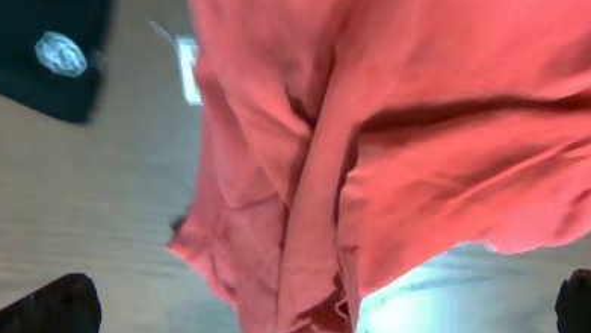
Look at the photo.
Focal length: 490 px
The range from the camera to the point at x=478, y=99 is 222 mm.
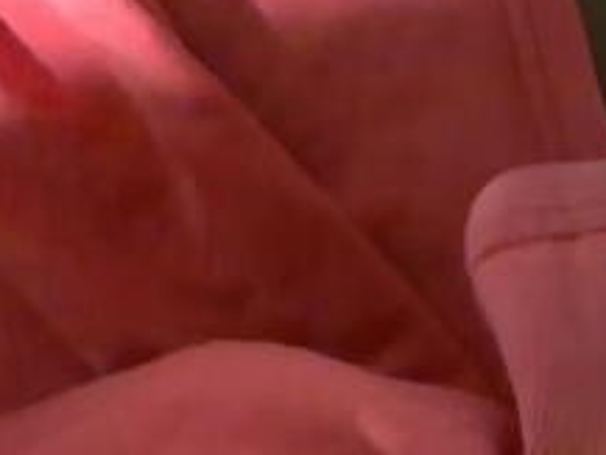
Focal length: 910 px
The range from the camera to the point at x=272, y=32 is 246 mm.
